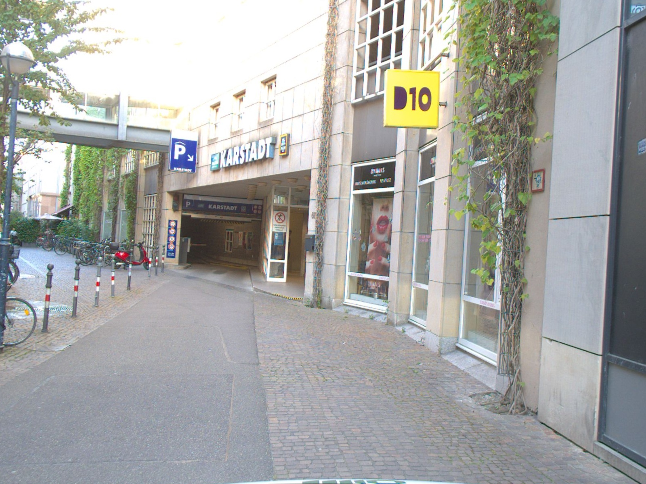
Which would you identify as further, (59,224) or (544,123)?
(59,224)

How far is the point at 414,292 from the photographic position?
12.3m

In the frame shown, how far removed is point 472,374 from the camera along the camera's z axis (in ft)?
26.2

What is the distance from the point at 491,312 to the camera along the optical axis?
28.5 ft

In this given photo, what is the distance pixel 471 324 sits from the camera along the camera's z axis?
9533 millimetres

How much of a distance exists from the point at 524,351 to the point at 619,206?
6.94ft

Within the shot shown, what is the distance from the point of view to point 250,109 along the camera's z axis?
20482 millimetres

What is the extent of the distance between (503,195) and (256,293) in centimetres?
1266

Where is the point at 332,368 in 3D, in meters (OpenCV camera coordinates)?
(0.11, 1.47, 7.91)

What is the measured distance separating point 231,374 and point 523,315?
3.28m

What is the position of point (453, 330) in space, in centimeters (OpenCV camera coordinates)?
(190, 124, 949)

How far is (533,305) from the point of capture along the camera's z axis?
20.8 feet

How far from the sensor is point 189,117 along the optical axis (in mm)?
26211

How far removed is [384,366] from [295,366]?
114 cm

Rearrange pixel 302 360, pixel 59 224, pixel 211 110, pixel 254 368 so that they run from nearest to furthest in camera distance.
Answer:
1. pixel 254 368
2. pixel 302 360
3. pixel 211 110
4. pixel 59 224

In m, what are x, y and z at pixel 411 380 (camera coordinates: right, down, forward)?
(1.01, 1.51, 7.49)

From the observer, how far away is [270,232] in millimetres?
26965

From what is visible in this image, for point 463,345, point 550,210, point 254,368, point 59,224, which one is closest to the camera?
point 550,210

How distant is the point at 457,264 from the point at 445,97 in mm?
2444

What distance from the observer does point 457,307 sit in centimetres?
951

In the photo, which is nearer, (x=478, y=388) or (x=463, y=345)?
(x=478, y=388)

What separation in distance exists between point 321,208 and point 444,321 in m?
6.72
